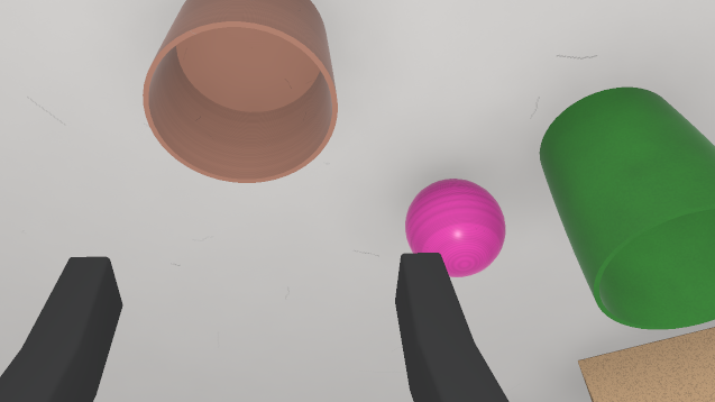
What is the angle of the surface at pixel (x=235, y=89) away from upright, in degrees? 90
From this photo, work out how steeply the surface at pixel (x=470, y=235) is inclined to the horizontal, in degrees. 37
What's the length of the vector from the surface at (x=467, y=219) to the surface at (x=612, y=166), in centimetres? 6
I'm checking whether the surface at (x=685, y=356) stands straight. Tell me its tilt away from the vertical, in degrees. 0
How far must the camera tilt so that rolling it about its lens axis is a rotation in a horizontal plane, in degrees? 43
